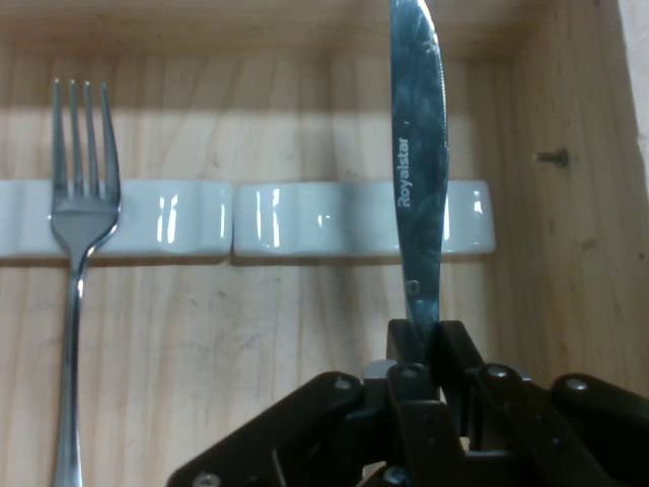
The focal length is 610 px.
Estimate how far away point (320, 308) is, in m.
0.265
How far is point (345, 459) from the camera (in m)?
0.130
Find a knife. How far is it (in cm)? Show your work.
Position in the image: (418, 183)
Opposite edges: (394, 176), (447, 175)
Size in the image = sqrt((447 - 394)^2 + (176 - 175)^2) = 53 px
Physical size ≈ 1.6 cm
Depth = focal length * physical size / size in the image = 610 * 1.6 / 53 = 18.4 cm
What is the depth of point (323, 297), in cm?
26.6
